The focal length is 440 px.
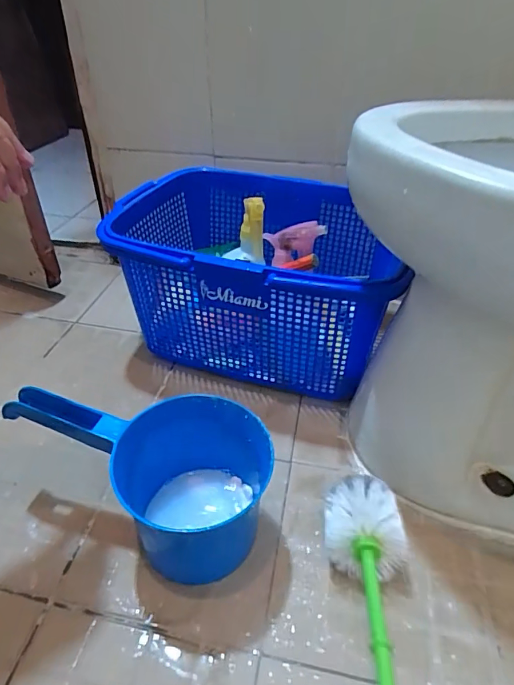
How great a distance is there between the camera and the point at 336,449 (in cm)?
55.9

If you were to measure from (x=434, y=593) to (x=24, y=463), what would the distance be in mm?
474

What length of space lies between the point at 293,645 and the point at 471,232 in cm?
37.6

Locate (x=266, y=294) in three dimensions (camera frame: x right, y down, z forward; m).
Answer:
(0.010, -0.056, 0.501)

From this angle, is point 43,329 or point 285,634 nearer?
point 285,634

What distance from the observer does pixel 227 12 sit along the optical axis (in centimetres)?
60.7

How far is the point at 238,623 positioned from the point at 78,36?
838 millimetres

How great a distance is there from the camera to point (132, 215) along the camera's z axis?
0.63 metres

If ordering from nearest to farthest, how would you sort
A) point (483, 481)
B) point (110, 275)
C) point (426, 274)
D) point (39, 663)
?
point (426, 274)
point (39, 663)
point (483, 481)
point (110, 275)

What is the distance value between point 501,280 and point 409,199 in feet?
0.27

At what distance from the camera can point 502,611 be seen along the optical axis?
41.9 cm

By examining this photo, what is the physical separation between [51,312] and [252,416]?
0.51 meters

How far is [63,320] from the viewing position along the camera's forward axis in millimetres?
770

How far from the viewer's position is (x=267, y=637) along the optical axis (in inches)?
15.92

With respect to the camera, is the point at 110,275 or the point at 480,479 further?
the point at 110,275

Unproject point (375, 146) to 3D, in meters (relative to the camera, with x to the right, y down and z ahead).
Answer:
(0.087, -0.145, 0.316)

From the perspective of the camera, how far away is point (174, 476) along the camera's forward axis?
0.50 meters

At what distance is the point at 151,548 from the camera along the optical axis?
0.45 meters

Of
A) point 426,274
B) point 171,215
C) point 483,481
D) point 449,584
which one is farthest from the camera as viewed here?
point 171,215

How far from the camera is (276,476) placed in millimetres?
532

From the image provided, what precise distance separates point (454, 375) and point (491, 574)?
8.16 inches

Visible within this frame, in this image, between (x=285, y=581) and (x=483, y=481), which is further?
(x=483, y=481)

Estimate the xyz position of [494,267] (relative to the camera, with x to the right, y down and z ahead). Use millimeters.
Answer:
(153, -49, 281)
